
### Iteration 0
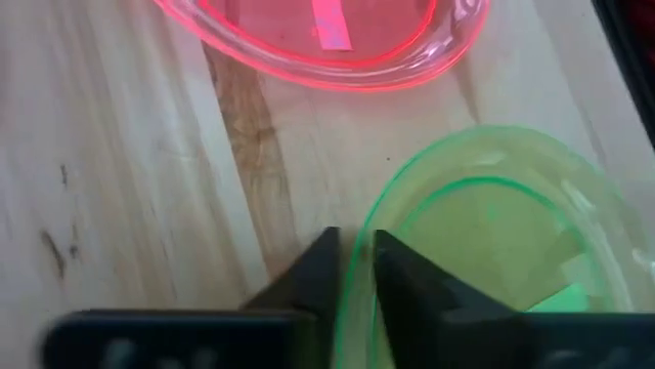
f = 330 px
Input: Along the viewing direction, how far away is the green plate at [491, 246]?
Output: Approx. 13.0 centimetres
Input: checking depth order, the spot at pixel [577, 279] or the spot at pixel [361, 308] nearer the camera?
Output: The spot at pixel [361, 308]

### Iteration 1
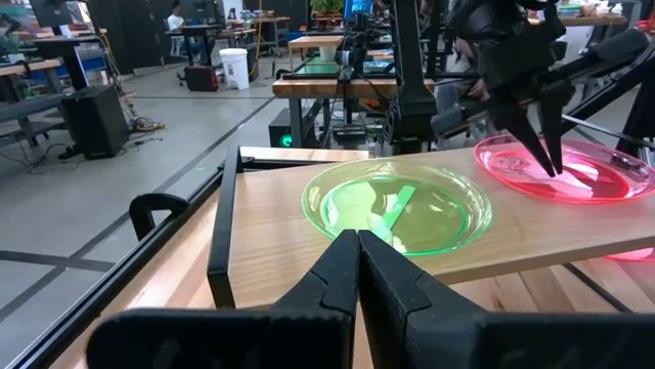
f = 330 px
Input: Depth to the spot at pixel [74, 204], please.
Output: Approx. 235.8 centimetres
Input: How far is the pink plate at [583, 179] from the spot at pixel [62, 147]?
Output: Approx. 424.8 centimetres
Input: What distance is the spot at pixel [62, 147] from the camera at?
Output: Approx. 333.6 centimetres

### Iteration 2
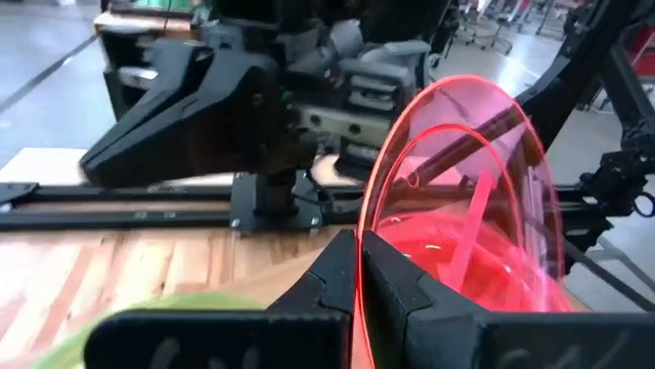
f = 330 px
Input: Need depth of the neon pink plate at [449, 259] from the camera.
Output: Approx. 14.6 centimetres

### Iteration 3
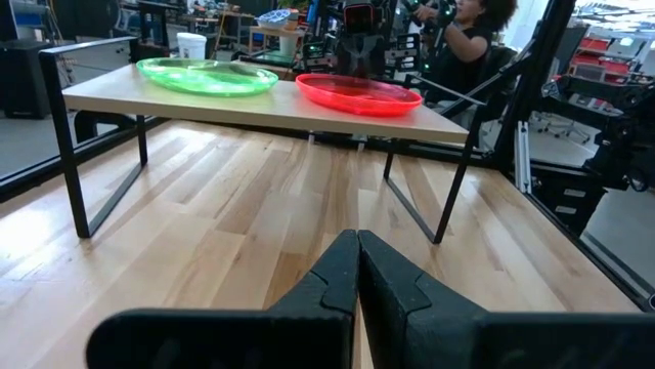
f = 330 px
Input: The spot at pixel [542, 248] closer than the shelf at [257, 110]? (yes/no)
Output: No
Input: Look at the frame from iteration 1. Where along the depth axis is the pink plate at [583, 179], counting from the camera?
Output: Approx. 32.1 centimetres
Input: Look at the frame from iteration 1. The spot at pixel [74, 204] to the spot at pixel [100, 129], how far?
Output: Approx. 95.4 centimetres

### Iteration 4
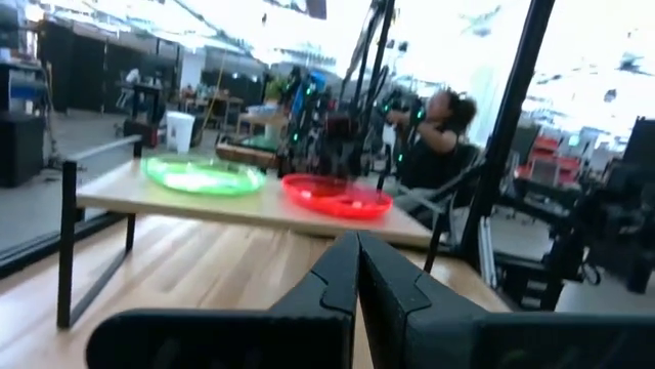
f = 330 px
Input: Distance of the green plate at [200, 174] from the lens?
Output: Approx. 45.2 centimetres
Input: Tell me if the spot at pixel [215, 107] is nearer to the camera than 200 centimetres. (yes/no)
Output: No
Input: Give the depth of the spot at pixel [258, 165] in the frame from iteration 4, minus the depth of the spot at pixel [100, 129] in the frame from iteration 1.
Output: -120.9 centimetres
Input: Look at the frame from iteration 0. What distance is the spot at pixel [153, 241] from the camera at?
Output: Approx. 9.2 centimetres
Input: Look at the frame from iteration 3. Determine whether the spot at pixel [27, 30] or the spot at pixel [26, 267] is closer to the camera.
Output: The spot at pixel [26, 267]
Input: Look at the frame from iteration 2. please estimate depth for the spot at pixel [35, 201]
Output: Approx. 43.4 centimetres
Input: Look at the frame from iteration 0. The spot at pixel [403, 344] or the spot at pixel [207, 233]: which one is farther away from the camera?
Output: The spot at pixel [207, 233]
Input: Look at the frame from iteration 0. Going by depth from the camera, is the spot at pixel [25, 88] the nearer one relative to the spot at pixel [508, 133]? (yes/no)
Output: Yes
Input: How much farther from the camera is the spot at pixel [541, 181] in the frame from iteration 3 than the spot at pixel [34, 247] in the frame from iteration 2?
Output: 32.7 centimetres
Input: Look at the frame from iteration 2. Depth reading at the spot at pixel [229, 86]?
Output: Approx. 13.7 centimetres
